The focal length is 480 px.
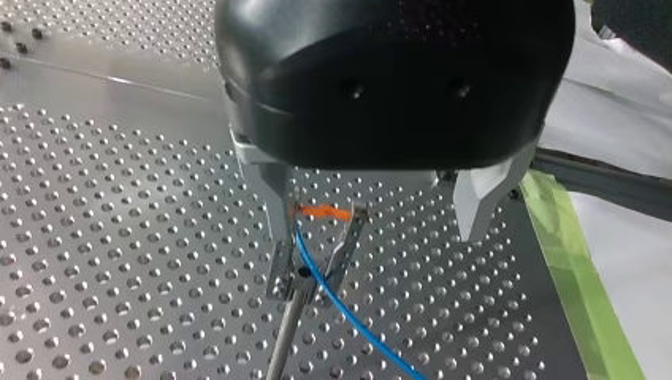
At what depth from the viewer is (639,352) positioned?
0.379m

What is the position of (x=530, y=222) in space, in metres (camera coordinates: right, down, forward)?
(0.180, 0.017, 0.461)

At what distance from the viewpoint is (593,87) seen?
28.60 inches

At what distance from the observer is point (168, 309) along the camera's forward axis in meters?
0.314

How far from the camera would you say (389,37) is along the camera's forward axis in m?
0.072

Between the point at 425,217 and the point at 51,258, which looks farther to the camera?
the point at 425,217

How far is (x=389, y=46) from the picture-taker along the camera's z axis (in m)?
0.072

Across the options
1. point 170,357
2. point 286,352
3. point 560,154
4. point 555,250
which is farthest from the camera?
point 560,154

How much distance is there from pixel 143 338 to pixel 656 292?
16.86 inches

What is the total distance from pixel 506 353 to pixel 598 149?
361mm

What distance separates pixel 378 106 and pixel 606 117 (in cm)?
69.3

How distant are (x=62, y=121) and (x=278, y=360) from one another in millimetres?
298

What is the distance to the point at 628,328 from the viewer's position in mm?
395

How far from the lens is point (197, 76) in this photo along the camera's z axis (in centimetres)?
50.2

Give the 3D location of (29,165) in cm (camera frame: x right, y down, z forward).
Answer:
(-23.9, -3.0, 36.9)

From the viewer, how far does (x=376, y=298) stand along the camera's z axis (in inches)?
14.06

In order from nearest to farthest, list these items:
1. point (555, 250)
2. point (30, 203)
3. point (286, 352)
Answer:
point (286, 352) → point (30, 203) → point (555, 250)

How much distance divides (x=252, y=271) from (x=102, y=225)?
113 mm

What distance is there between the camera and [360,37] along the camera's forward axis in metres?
0.072

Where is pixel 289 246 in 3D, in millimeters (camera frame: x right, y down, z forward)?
(-21, 16, 191)

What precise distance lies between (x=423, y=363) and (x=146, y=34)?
453 mm

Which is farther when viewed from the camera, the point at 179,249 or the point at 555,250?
the point at 555,250
